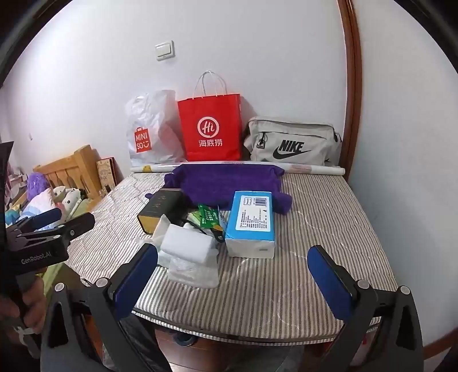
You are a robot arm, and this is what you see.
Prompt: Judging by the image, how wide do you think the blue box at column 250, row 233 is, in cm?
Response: 8.9

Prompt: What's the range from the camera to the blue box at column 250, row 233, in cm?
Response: 31.2

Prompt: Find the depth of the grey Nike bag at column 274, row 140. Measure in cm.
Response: 61.0

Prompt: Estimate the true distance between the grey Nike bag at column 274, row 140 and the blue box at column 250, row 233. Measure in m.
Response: 0.419

